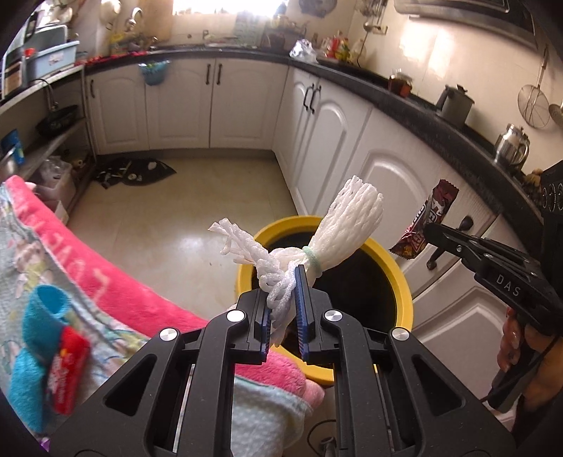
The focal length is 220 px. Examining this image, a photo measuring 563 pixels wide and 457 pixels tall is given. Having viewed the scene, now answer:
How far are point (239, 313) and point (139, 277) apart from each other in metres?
0.862

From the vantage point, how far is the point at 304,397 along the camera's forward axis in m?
0.154

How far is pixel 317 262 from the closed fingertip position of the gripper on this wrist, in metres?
0.026

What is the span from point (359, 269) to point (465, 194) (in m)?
0.237

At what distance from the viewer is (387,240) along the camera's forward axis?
0.448 meters

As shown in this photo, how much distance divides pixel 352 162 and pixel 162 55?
1132 mm

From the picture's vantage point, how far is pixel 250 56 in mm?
917

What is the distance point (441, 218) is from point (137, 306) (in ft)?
0.958

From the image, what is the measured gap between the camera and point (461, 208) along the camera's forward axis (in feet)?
0.853

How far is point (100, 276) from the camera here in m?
0.173

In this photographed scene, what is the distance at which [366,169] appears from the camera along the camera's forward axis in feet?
1.687

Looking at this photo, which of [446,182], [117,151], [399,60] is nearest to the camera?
[446,182]

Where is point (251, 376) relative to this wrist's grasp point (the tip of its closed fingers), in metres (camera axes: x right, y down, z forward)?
(-0.025, 0.095, 0.019)

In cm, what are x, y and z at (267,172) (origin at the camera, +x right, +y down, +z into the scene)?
(-9.0, -33.1, 137.6)

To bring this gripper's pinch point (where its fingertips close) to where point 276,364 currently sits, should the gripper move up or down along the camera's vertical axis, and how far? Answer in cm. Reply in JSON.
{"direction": "down", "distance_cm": 9.2}

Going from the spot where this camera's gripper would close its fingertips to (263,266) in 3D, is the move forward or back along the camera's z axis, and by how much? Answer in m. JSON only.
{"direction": "back", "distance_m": 0.027}

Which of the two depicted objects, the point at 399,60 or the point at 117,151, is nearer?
the point at 399,60

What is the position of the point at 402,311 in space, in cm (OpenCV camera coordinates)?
(18.6, 13.4, 27.5)

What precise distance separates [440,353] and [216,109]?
142.6 centimetres

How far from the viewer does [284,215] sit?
113.4 centimetres

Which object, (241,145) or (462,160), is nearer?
(462,160)

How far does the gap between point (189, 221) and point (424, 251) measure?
0.957 meters

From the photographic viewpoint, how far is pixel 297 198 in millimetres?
1003

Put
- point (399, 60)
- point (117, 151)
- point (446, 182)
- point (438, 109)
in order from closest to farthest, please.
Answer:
point (446, 182), point (438, 109), point (399, 60), point (117, 151)

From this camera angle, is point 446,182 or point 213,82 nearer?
point 446,182

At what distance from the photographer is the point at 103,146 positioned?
3.373ft

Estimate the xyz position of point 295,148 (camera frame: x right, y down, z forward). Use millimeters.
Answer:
(71, -368, 1014)
